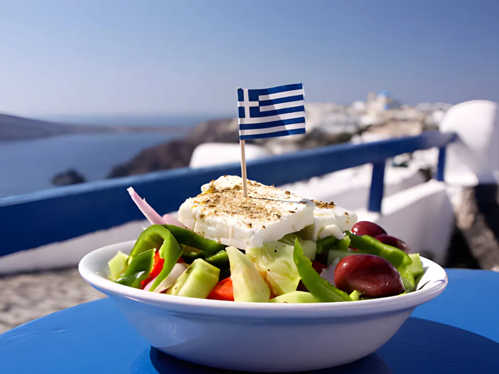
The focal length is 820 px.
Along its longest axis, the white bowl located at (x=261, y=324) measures 15.5 centimetres.
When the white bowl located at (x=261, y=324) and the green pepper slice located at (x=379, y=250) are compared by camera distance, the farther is the green pepper slice.
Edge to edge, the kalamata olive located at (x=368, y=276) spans 1.8 centimetres.
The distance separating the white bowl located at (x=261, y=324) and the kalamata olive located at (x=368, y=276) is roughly 5.8 centimetres.
